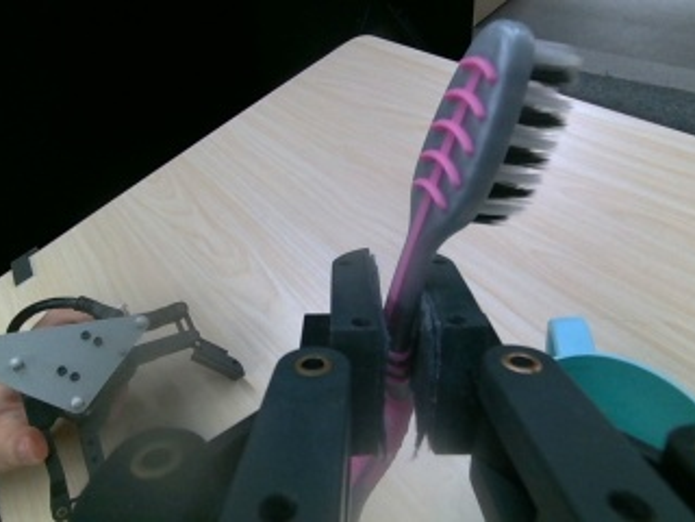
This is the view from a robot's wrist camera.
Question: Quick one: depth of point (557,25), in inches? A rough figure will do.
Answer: Its depth is about 72 inches.

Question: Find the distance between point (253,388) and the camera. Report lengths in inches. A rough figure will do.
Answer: Maybe 14 inches.

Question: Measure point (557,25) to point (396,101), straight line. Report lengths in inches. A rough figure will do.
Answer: Somewhere around 65 inches.

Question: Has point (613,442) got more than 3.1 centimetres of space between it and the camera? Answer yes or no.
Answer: Yes.

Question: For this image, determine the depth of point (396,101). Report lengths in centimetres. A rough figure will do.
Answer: Estimated at 54 centimetres.

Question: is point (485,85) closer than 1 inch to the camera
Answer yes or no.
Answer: No.

